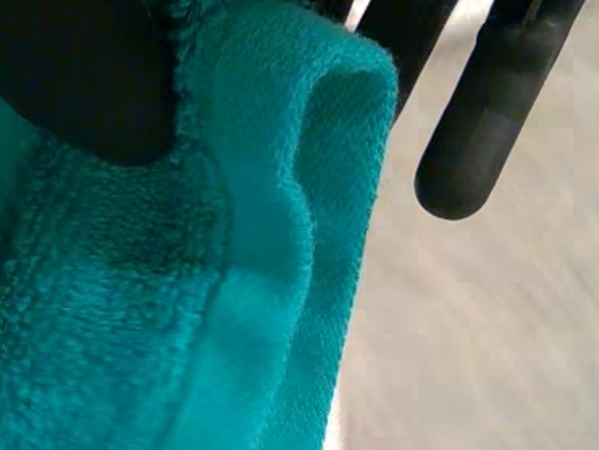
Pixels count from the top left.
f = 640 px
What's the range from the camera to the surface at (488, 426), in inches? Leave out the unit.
23.4
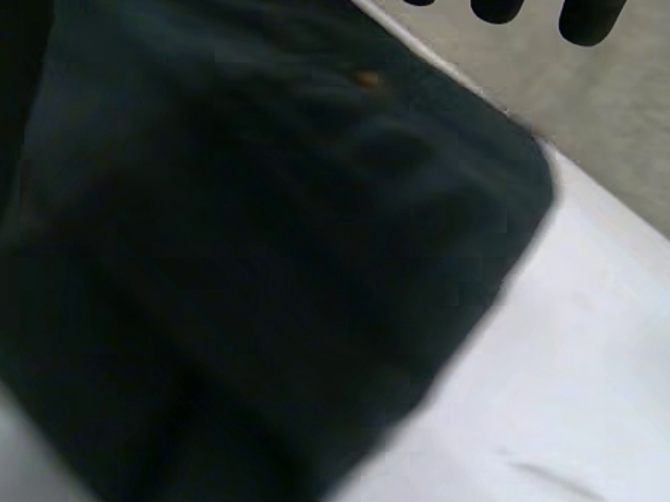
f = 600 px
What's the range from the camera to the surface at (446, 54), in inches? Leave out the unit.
29.1
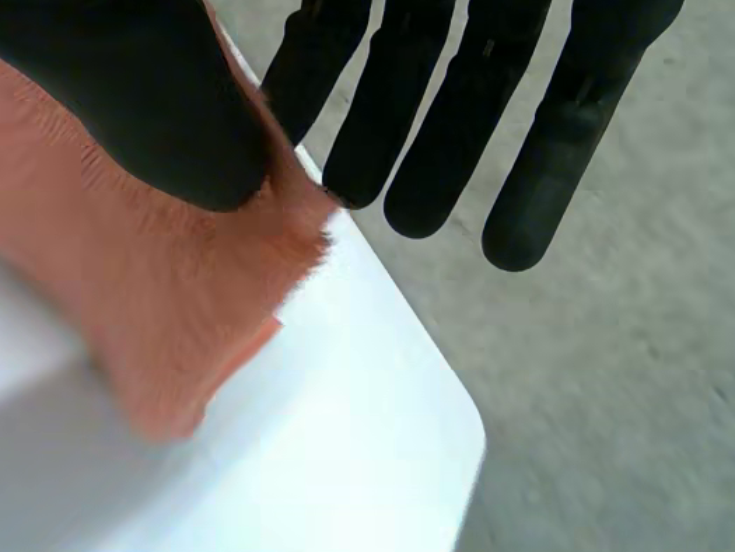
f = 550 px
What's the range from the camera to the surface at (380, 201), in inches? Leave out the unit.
26.4
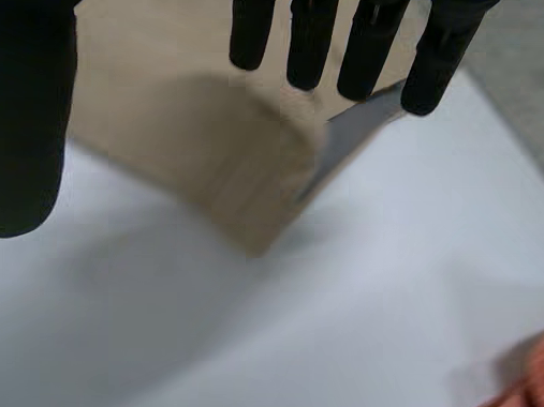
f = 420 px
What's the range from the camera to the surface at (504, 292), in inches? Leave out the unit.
13.3
